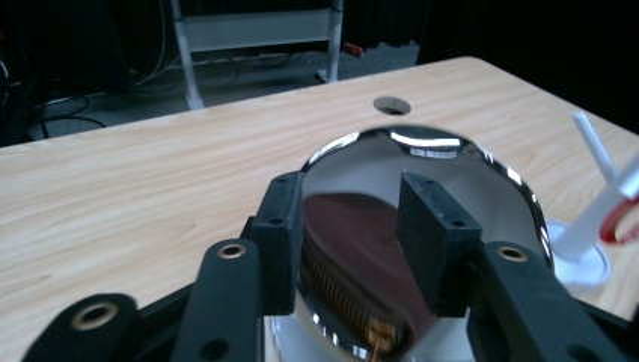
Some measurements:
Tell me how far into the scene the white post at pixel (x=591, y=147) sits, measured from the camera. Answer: About 20.9 centimeters.
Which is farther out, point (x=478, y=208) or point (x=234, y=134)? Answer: Point (x=234, y=134).
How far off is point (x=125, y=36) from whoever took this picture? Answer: About 144.0 centimeters.
